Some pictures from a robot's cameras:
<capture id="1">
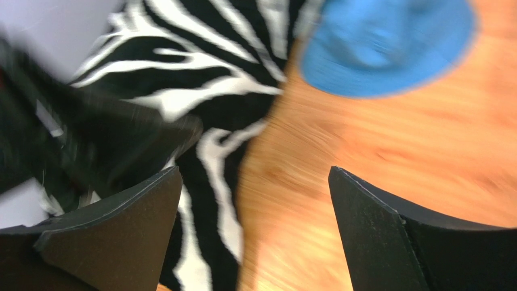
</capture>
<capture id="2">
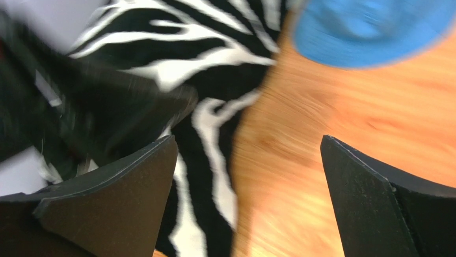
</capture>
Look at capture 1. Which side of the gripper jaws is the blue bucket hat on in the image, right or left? right
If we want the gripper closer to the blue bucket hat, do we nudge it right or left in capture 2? right
